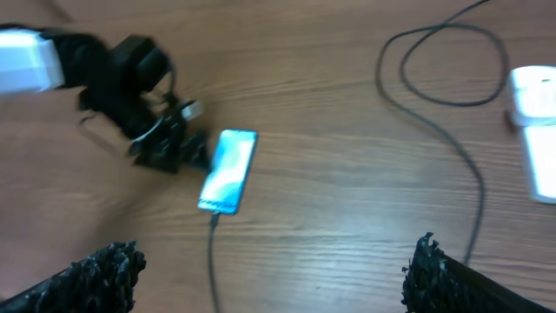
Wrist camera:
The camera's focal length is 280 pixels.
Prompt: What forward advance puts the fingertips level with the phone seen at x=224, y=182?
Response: 14.4 in or so.

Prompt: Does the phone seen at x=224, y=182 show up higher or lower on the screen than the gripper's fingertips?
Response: The phone seen at x=224, y=182 is higher in the picture.

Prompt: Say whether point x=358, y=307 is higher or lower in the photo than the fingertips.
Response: Point x=358, y=307 is lower in the photo.

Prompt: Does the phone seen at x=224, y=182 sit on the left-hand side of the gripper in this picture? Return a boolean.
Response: true

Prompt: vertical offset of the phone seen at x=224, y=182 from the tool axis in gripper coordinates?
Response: It's 7.1 in down in the gripper's frame.

